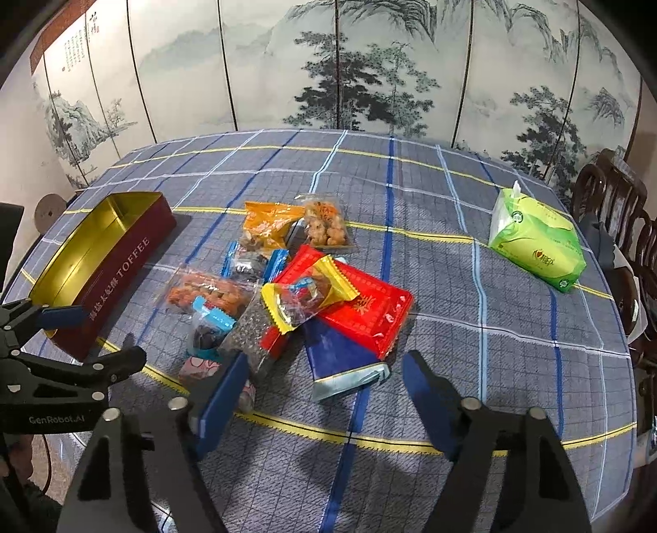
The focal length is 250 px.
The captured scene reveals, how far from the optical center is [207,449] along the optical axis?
0.062 metres

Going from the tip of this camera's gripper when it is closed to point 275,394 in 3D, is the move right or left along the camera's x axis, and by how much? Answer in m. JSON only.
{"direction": "left", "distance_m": 0.036}

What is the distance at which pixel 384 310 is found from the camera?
0.587 feet

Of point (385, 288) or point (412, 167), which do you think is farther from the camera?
point (412, 167)

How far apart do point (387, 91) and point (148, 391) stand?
3.480 ft

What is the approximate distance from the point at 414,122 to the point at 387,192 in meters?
0.786

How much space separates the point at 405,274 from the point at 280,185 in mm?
221

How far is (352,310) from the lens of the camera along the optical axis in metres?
0.179

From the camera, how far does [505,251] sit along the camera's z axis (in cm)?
23.8

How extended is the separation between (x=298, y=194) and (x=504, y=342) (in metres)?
0.299

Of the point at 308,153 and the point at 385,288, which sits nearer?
the point at 385,288

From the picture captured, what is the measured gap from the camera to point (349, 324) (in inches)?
6.81

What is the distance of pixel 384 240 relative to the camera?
0.264 metres

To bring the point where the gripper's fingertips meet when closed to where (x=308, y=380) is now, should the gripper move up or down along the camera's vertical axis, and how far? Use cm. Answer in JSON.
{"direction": "down", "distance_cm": 3.5}

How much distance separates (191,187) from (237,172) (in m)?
0.083

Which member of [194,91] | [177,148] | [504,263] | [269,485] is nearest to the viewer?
[269,485]

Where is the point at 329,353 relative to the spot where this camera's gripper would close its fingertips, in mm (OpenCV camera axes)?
(3, 13, 43)

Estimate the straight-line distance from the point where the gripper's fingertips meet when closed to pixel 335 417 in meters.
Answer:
0.065

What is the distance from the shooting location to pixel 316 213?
264mm

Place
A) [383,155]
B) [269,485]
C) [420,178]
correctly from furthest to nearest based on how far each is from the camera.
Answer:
[383,155] → [420,178] → [269,485]

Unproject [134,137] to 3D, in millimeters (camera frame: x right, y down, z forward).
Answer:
(-1094, -846, 960)

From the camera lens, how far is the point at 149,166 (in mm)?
464

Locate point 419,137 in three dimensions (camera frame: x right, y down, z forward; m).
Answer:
(0.396, -0.603, 0.859)

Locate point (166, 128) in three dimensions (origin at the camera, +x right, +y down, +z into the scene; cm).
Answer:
(-81.0, -79.8, 93.2)

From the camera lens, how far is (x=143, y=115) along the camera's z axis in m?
0.843

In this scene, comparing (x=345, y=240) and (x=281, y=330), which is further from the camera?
(x=345, y=240)

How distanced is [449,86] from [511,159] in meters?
0.425
